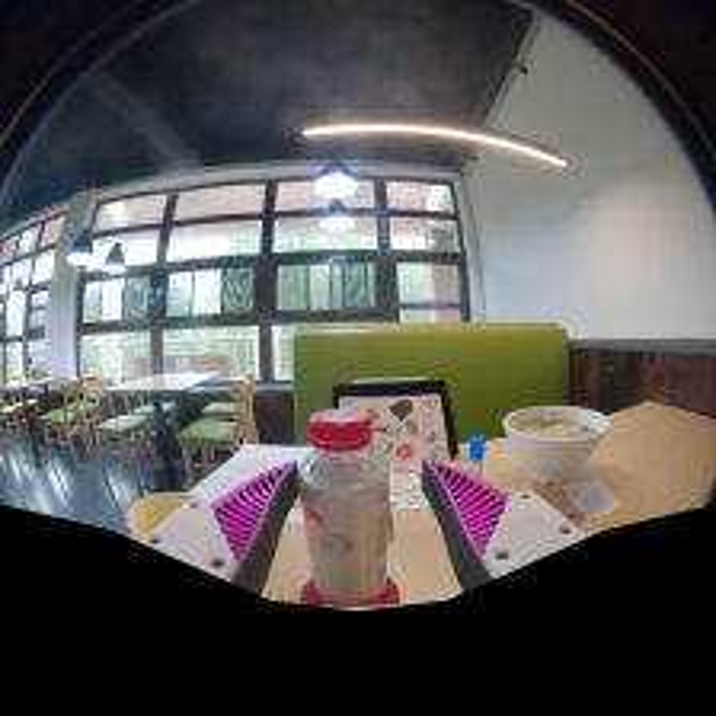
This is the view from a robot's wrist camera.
For this image, determine the depth of the green booth seat at (x=433, y=369).

It's roughly 1.27 m from the lens.

For this image, determine the depth of point (x=334, y=282).

It's roughly 2.85 m from the lens.

For this image, determine the depth of point (x=308, y=404).

It's roughly 1.30 m from the lens.

For this image, determine the depth of point (x=497, y=413).

It's roughly 1.26 m from the lens.

For this image, determine the depth of point (x=375, y=257).

It's roughly 2.88 m from the lens.

For this image, determine the depth of point (x=276, y=417).

It's roughly 2.57 m from the lens.

